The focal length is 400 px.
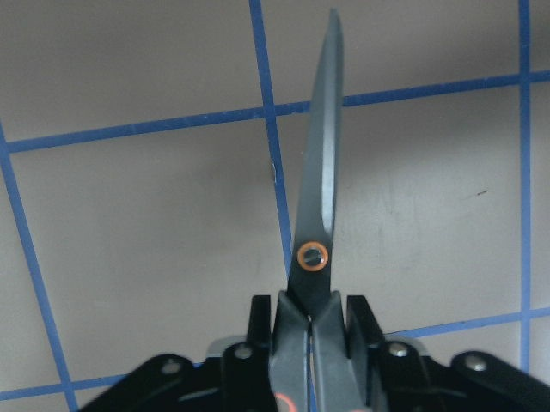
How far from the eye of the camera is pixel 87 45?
343mm

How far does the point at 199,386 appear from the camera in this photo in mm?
106

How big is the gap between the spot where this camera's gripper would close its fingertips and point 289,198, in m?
0.225

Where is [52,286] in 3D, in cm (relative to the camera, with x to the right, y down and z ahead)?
(-21.4, 7.7, 37.6)

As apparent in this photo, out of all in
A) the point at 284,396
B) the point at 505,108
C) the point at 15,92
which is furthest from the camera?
the point at 505,108

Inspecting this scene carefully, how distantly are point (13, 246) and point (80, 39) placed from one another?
0.650 ft

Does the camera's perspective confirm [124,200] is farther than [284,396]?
Yes

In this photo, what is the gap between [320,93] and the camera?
135 millimetres

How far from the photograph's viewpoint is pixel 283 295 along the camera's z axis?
0.144 meters

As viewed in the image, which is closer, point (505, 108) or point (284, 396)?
point (284, 396)

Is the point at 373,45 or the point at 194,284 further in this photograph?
the point at 194,284

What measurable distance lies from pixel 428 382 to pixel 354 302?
5.6 centimetres

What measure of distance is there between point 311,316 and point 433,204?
28.3 centimetres

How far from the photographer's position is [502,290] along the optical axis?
40.5 centimetres

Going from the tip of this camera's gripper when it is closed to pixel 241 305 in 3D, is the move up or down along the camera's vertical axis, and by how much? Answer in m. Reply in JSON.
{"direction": "down", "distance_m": 0.041}

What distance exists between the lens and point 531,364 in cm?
42.1

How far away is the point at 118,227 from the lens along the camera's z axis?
37.0cm

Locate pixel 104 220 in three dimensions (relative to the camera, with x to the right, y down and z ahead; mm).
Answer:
(-162, 14, 369)

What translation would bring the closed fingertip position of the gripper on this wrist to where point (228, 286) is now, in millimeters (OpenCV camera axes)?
(-61, 21, 226)

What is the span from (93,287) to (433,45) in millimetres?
389

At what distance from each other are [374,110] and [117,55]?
0.767 ft

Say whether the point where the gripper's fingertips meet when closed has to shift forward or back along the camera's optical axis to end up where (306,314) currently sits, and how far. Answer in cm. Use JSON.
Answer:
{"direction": "back", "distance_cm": 1.8}

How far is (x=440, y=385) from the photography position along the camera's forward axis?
0.103 meters

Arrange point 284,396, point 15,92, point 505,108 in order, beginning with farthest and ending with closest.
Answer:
point 505,108 > point 15,92 > point 284,396

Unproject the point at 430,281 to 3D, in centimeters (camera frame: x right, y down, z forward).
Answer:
(15.3, 7.7, 39.9)

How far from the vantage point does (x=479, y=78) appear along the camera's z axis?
0.369m

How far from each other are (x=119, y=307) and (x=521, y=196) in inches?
16.02
